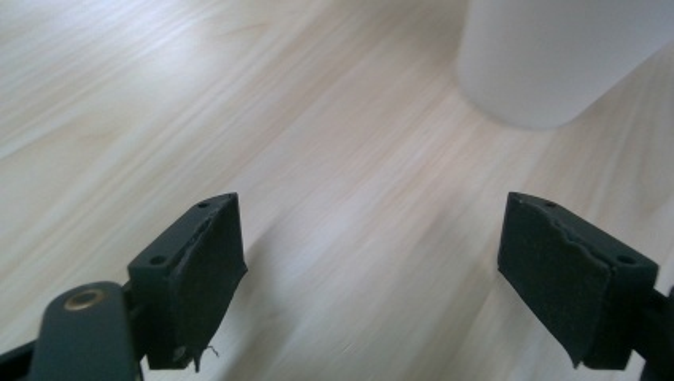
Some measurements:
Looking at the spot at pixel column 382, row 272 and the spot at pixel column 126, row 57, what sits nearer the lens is the spot at pixel column 382, row 272.
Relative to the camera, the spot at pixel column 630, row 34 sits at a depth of four inches.
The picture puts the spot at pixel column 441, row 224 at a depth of five inches.
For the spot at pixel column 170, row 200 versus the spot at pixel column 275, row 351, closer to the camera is the spot at pixel column 275, row 351.
